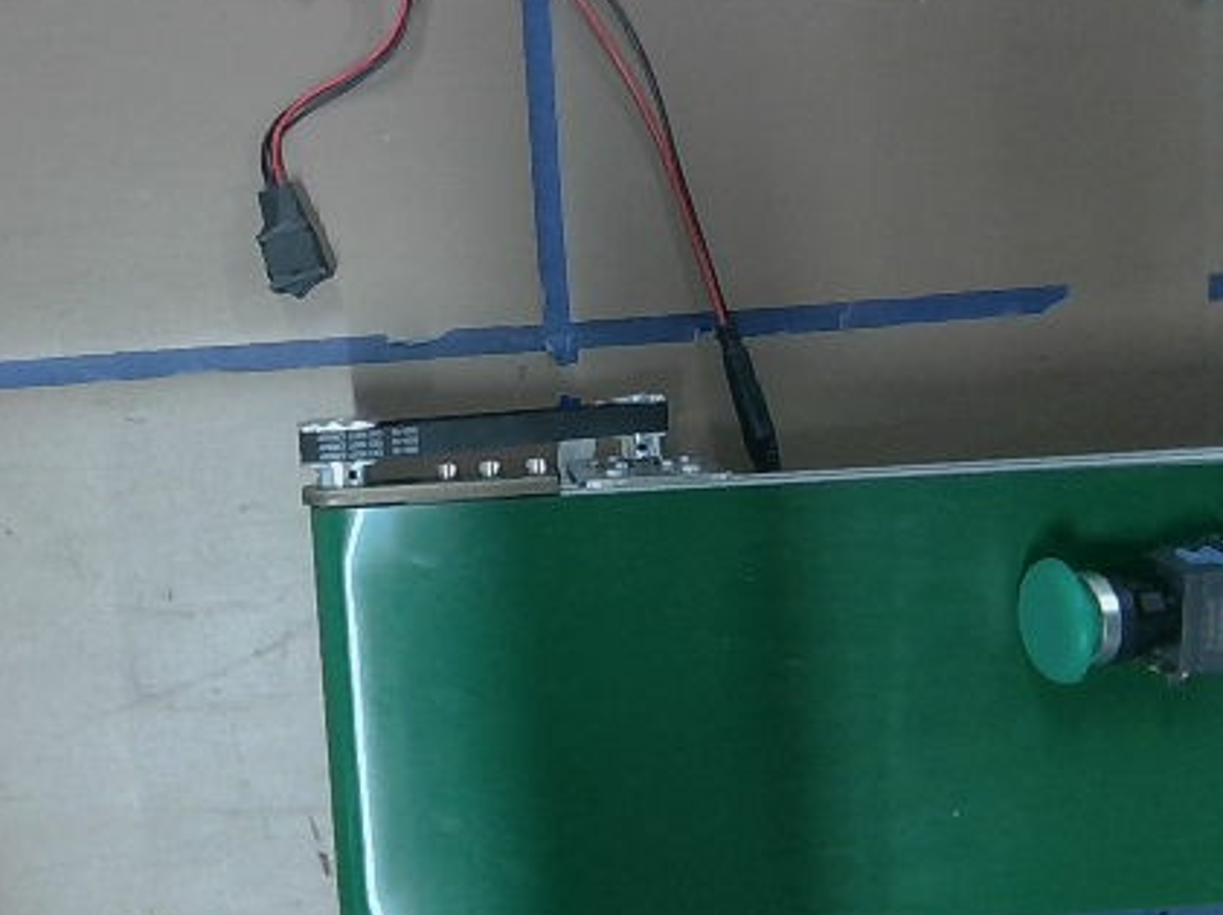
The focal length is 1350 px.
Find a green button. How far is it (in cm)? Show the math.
Position in the image: (1061, 620)
Endpoints: (1060, 562), (1060, 681)
Size in pixels = 681 - 562 = 119 px
Actual size ~ 3.8 cm
Distance = focal length * actual size / size in pixels = 1350 * 3.8 / 119 = 43.1 cm
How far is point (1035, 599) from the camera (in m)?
0.42
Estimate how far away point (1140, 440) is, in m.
0.50
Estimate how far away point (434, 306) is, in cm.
49.0
